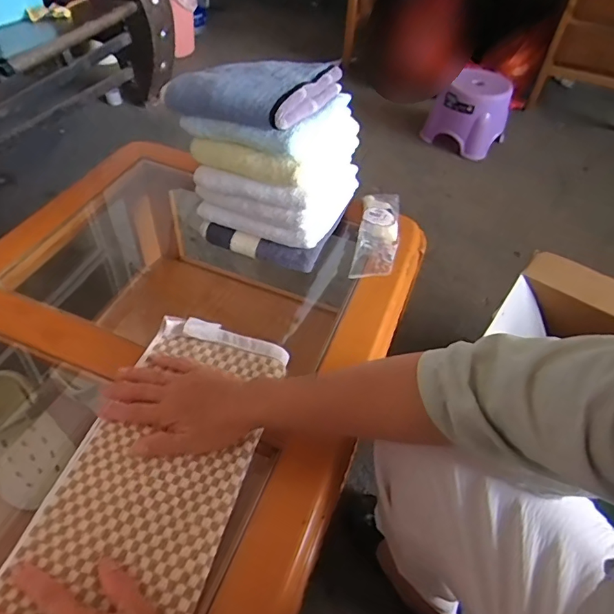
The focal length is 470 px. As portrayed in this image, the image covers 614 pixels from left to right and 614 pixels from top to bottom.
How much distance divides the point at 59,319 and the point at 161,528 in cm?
29.5

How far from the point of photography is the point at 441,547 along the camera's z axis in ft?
1.535

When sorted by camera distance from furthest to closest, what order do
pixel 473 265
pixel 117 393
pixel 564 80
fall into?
pixel 564 80 → pixel 473 265 → pixel 117 393

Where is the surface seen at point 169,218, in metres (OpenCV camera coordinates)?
(-0.296, -0.190, 1.009)

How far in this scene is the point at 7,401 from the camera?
2.583ft

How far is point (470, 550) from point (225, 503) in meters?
0.235

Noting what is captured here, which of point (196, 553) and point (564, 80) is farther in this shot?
point (564, 80)

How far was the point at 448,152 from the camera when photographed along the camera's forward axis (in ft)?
5.174

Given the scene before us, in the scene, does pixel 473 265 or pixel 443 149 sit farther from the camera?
pixel 443 149

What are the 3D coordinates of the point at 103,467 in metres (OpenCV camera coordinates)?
(-0.197, 0.155, 0.452)

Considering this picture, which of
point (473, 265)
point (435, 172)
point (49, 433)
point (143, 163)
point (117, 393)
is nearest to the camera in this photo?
point (117, 393)

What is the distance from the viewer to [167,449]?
0.461 metres

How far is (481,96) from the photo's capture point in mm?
1502

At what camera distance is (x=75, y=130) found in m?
1.563

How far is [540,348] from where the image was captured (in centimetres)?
34.6

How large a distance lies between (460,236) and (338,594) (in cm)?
93.1

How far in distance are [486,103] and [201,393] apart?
4.714 feet

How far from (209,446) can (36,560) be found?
0.167m

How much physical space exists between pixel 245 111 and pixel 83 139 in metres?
1.320

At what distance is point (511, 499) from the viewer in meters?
0.423

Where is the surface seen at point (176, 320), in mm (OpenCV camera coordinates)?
(-154, 16, 552)

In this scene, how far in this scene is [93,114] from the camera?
1590 millimetres

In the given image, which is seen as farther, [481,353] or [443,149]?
[443,149]
